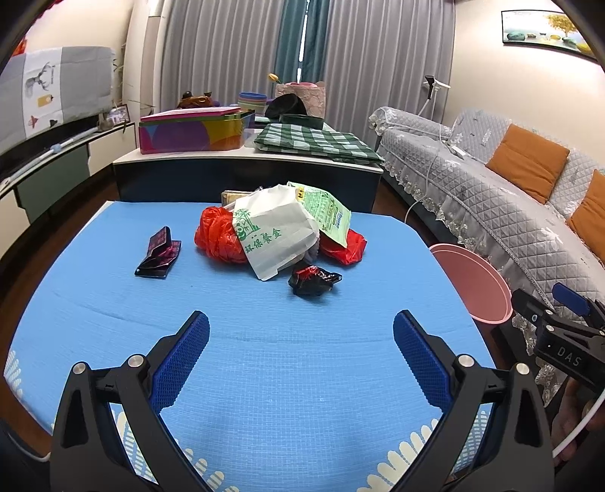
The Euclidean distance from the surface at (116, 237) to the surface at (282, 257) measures 30.2 cm.
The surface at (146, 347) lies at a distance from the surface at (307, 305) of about 19.1 cm.
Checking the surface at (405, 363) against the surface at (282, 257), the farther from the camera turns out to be the surface at (282, 257).
